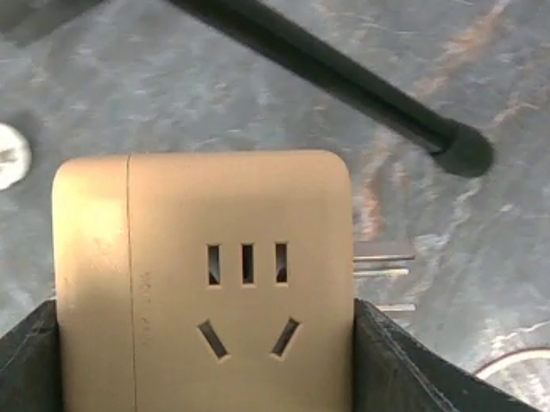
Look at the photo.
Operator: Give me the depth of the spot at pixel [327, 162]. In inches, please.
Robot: 5.2
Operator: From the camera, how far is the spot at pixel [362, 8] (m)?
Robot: 0.290
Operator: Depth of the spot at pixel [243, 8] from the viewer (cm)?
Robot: 18.9
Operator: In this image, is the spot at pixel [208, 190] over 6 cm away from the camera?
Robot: Yes
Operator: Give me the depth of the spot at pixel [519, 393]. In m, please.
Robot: 0.258
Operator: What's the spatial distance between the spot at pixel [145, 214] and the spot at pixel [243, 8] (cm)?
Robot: 8.6
